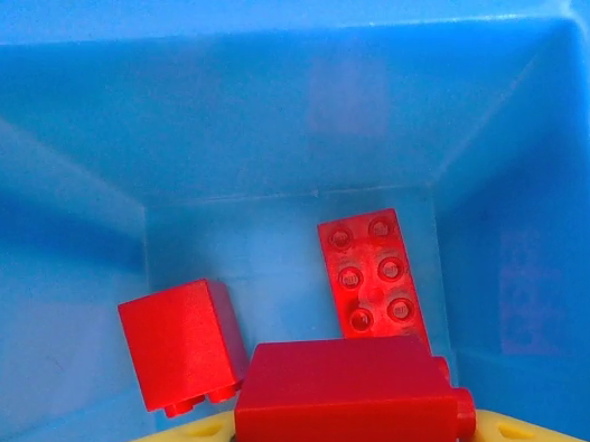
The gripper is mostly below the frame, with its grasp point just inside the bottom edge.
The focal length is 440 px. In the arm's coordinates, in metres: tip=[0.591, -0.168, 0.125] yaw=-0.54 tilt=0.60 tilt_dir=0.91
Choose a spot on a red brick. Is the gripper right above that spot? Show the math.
Red brick: pixel (345, 431)
Spot straight below the gripper: (358, 434)
Offset right in the image ≈ -0.004 m
Offset up in the image ≈ 0.005 m
Image right, in the arm's axes = (cos(yaw), sin(yaw)) = (cos(-0.54), sin(-0.54)) = (0.858, -0.514)
Image up, in the arm's axes = (-sin(yaw), cos(yaw)) = (0.514, 0.858)
Move = offset right × image right + offset up × image up = -0.004 × (0.858, -0.514) + 0.005 × (0.514, 0.858) = (-0.001, 0.006) m
Goal = tip + move = (0.591, -0.168) + (-0.001, 0.006) = (0.590, -0.162) m
Distance to move = √((-0.001)² + 0.006²) = 0.006 m
Lined up (within 0.02 m)? 0.006 < 0.02, so yes
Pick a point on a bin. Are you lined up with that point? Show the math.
Bin: pixel (548, 257)
Spot straight below the gripper: (358, 434)
Offset right in the image ≈ 0.045 m
Offset up in the image ≈ 0.039 m
Image right, in the arm's axes = (cos(yaw), sin(yaw)) = (cos(-0.54), sin(-0.54)) = (0.858, -0.514)
Image up, in the arm's axes = (-sin(yaw), cos(yaw)) = (0.514, 0.858)
Move = offset right × image right + offset up × image up = 0.045 × (0.858, -0.514) + 0.039 × (0.514, 0.858) = (0.059, 0.010) m
Goal = tip + move = (0.591, -0.168) + (0.059, 0.010) = (0.650, -0.158) m
Distance to move = √(0.059² + 0.010²) = 0.060 m
Lined up (within 0.02 m)? 0.060 ≥ 0.02, so no
